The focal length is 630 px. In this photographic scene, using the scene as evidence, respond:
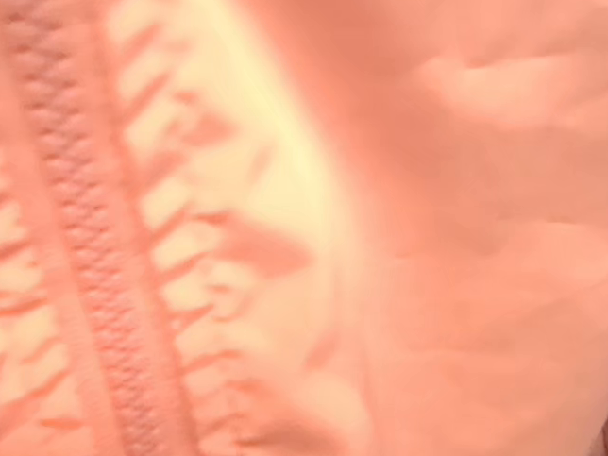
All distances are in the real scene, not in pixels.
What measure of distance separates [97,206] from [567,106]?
0.104 meters

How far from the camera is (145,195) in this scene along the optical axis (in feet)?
0.272

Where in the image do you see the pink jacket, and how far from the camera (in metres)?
(446, 250), 0.143 metres

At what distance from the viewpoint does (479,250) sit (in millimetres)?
147

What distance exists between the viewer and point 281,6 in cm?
9.7

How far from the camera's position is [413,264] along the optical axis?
14.1cm

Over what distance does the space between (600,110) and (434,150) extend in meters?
0.044

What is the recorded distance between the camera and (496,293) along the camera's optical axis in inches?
6.00

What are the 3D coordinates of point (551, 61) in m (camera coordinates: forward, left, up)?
(0.134, -0.049, 0.031)

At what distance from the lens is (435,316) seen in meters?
0.151

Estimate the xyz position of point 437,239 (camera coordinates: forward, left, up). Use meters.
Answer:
(0.141, -0.029, -0.003)

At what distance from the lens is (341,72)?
0.358 feet

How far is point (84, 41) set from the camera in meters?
0.074
